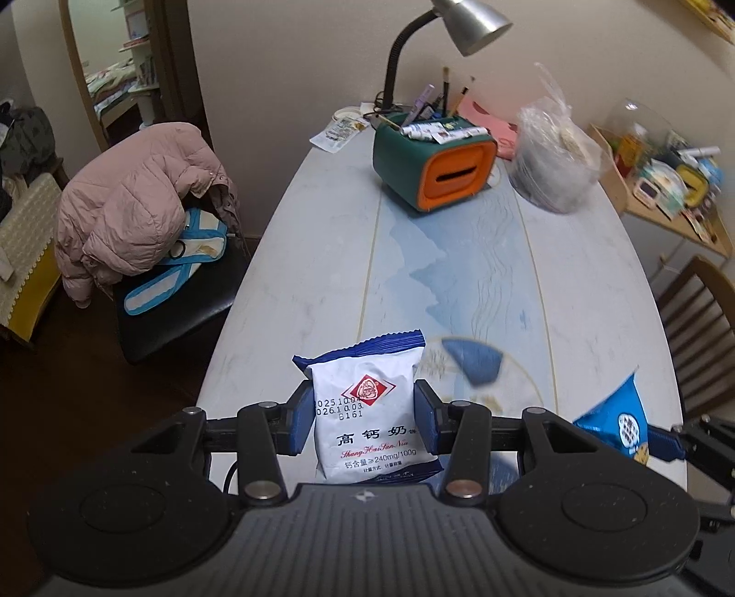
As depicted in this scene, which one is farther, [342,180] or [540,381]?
[342,180]

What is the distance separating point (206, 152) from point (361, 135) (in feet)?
1.490

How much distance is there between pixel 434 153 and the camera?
486 millimetres

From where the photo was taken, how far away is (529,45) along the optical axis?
2.146ft

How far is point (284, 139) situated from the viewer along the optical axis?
3.409 feet

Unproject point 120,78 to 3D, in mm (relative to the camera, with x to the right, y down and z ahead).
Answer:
(-2230, -2087, 2021)

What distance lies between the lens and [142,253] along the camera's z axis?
0.737 metres

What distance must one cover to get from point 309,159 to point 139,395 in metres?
1.080

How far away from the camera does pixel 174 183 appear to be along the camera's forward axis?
31.52 inches

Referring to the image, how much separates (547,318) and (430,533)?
530mm

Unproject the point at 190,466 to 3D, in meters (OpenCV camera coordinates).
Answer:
(-0.039, 0.036, 0.064)

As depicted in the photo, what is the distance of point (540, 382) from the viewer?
1.428 ft

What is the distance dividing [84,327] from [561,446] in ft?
5.821

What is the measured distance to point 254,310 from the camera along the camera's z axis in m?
0.478

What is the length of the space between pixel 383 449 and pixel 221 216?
3.549 ft

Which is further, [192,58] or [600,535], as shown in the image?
[192,58]

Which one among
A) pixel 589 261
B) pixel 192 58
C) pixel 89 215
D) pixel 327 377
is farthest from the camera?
pixel 192 58

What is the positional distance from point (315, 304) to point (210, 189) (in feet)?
2.334

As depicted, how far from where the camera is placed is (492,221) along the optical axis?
616 mm

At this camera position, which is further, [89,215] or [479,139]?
[89,215]

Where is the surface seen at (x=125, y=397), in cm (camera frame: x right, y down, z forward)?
(-94.0, 36.0, 108.5)

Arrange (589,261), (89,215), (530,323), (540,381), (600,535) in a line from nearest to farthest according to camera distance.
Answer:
(600,535) → (540,381) → (530,323) → (589,261) → (89,215)

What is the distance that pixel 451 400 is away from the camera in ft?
1.379
